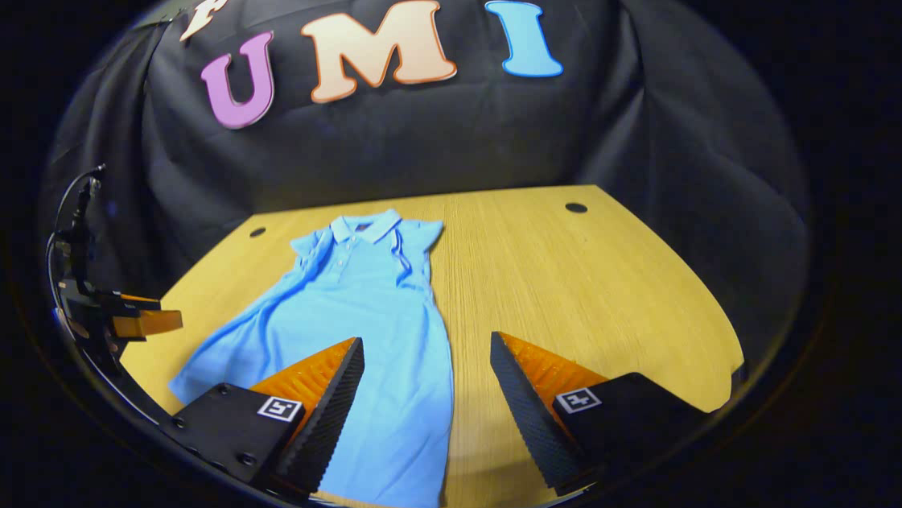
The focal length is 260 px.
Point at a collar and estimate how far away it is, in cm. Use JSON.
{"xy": [382, 222], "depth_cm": 58.3}
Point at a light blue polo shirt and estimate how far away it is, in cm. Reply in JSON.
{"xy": [354, 291], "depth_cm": 37.1}
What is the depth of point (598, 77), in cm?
48.3
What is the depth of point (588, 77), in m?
0.49
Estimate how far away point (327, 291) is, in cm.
37.4
